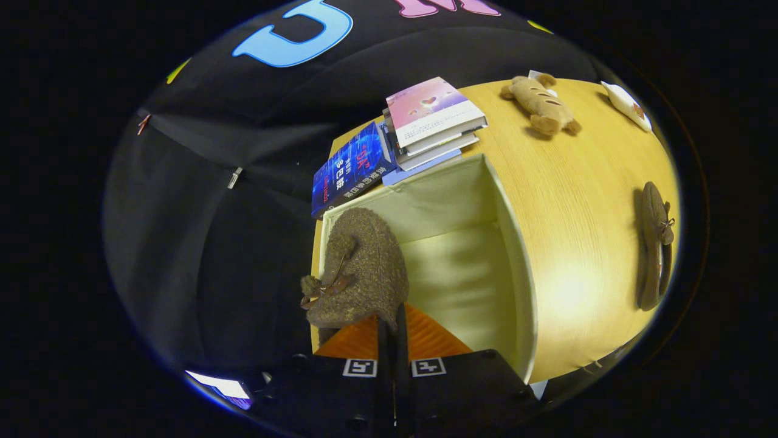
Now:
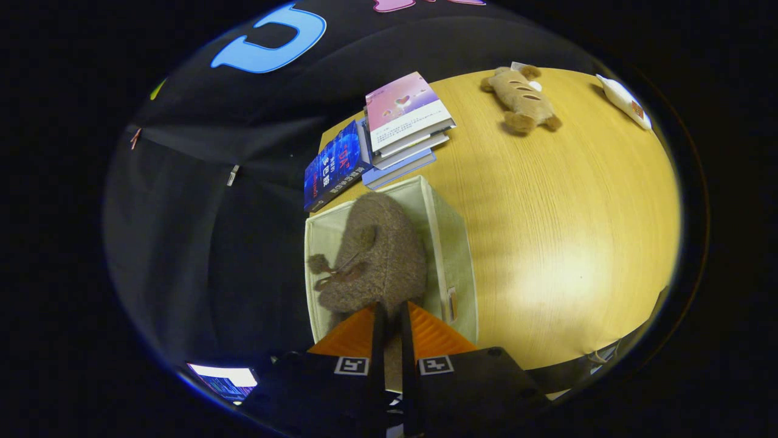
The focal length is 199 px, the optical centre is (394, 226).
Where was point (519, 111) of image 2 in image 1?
[545, 115]
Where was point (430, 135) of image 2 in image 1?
[461, 134]
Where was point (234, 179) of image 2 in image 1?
[236, 182]
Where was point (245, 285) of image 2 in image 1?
[238, 297]
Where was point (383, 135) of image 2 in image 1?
[412, 132]
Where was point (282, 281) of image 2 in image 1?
[279, 295]
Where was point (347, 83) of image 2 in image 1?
[365, 87]
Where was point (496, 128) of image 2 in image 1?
[522, 133]
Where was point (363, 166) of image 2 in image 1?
[385, 167]
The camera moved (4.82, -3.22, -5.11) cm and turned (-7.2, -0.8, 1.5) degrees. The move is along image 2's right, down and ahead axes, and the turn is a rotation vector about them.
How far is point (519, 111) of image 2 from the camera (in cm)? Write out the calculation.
Match in image 1: (545, 115)
Lens distortion: too large to triangulate
Estimated depth ≈ 23.9 cm
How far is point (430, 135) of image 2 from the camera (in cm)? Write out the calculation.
Match in image 1: (461, 134)
Lens distortion: too large to triangulate
Estimated depth ≈ 31.0 cm
